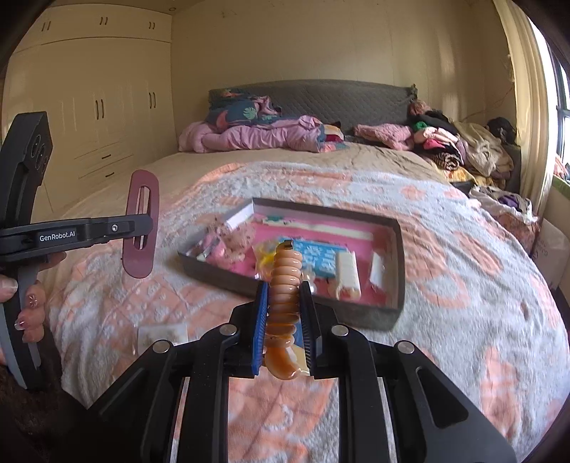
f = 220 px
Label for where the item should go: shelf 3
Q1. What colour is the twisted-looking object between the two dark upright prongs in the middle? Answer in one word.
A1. Brown

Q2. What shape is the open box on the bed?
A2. It is rectangular with low, straight sides.

Q3. Range to point (443,138) (centimetres)? A rough figure will do.
A3. 115 cm.

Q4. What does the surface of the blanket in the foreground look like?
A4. It has soft peach and pale grey patches dotted with small bumps.

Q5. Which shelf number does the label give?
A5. Shelf 3

